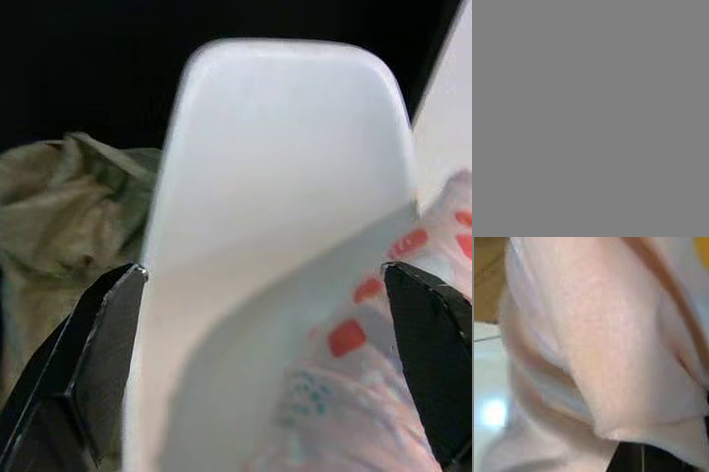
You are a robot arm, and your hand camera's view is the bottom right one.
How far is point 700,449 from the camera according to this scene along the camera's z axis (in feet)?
0.244

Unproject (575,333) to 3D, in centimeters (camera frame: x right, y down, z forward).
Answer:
(-0.2, -0.3, 7.9)

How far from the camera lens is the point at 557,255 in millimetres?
79

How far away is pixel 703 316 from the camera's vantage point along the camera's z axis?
0.245ft

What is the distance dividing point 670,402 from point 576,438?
42 mm

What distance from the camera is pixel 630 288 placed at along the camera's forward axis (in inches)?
2.96

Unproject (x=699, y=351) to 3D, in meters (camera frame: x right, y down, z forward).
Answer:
(0.018, 0.000, 0.079)

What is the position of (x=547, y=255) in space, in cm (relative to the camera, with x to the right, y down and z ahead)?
(-0.7, -1.6, 8.0)

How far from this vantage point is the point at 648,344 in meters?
0.075

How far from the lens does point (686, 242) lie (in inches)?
2.79

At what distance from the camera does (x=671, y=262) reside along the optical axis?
0.244 feet

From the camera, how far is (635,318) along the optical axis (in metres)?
0.075

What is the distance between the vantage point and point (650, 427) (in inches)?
2.98
